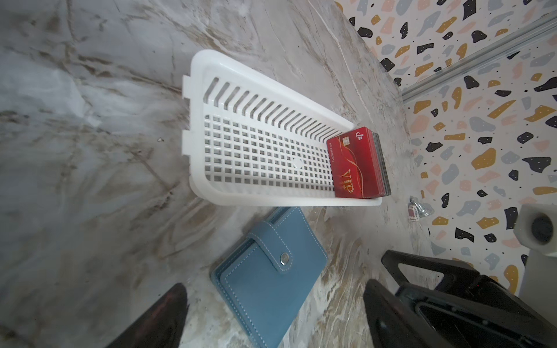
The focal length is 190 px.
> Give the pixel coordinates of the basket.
column 207, row 64
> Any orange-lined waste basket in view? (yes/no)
no
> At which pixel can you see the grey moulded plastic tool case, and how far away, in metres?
This photo doesn't show any grey moulded plastic tool case.
